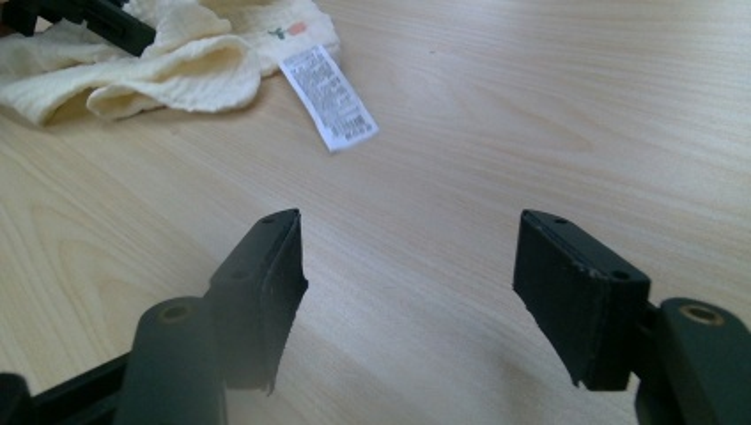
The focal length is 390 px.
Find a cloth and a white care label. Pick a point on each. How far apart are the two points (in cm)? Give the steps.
Cloth: at (225, 39), depth ≈ 23.5 cm
White care label: at (346, 124), depth ≈ 20.3 cm
Gap across the image ≈ 9.7 cm
Depth gap = 23.5 − 20.3 = 3.2 cm
Straight-line distance = √(gap across the image² + depth gap²) = √(9.7² + 3.2²) = 10.2 cm
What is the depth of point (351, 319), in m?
0.137
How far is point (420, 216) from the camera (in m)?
0.160
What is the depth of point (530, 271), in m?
0.092
